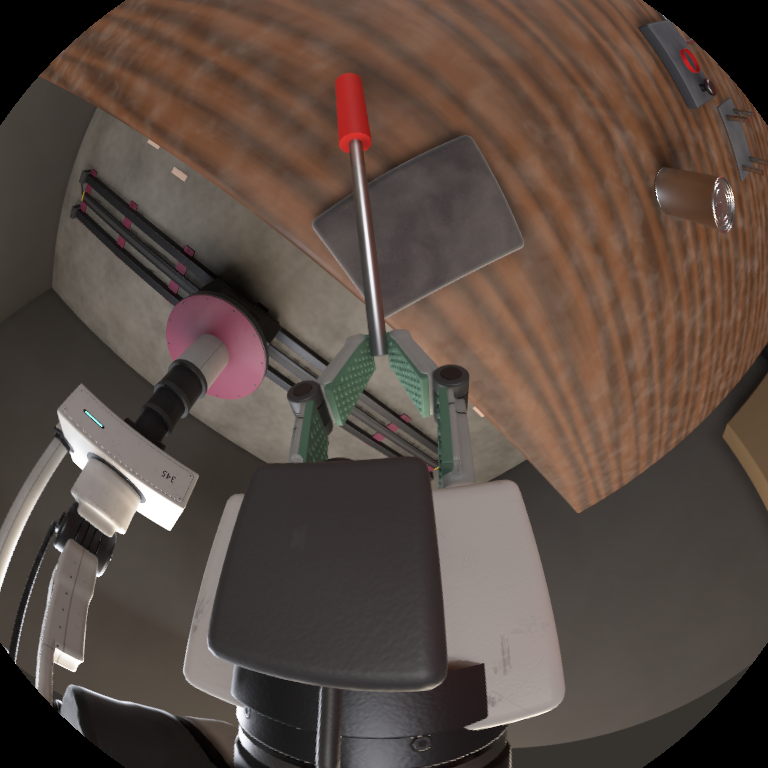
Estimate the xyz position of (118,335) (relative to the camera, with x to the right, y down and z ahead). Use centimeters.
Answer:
(-161.7, -29.5, 113.3)

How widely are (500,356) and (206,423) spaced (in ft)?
5.88

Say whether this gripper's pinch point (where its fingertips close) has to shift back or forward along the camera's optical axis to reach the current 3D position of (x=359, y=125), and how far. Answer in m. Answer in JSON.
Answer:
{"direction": "back", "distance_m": 0.020}

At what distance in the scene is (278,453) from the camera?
1680 millimetres

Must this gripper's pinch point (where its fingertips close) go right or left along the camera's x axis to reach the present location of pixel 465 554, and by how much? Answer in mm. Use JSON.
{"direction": "right", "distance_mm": 18}

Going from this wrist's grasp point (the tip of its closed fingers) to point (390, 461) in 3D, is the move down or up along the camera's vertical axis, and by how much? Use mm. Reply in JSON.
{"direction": "down", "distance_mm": 27}

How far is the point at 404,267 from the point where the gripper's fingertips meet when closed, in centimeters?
14.1

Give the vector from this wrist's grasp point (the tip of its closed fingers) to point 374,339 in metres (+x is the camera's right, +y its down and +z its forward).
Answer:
(-0.003, -0.010, -0.006)

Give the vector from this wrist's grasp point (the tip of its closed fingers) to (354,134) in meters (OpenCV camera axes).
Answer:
(-0.018, -0.159, -0.019)

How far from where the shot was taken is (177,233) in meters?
0.85

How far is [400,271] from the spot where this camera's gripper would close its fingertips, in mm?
140

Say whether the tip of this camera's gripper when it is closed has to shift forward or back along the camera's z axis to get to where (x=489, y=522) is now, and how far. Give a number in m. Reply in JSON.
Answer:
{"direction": "back", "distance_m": 0.107}

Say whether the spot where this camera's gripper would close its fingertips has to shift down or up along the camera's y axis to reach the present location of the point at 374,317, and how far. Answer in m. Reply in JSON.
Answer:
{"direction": "up", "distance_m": 0.022}

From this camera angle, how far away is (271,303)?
1085 millimetres

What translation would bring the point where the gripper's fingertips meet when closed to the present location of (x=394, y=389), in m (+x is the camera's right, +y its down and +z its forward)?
(0.053, 0.041, 1.198)

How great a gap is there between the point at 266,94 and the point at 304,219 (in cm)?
15.4

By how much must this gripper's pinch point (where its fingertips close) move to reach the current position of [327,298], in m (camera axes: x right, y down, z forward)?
(-0.227, -0.332, 0.921)

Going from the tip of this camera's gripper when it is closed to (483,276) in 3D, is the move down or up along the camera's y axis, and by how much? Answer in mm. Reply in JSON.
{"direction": "up", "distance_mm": 101}

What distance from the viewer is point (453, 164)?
0.631 ft

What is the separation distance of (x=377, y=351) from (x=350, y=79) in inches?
9.59
